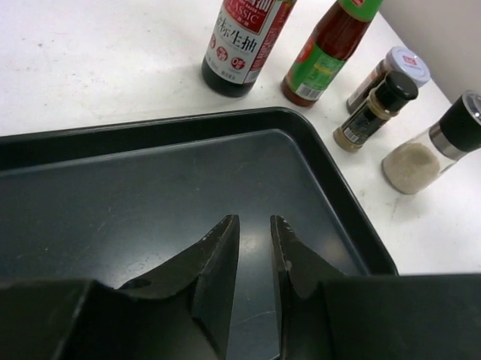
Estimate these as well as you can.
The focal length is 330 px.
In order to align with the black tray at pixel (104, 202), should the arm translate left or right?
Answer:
left
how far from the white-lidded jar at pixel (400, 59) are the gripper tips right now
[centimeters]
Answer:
35.1
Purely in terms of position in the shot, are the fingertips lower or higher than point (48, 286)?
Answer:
higher
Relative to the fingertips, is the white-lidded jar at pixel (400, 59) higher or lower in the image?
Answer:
higher
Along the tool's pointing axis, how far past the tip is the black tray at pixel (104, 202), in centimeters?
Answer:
7.6
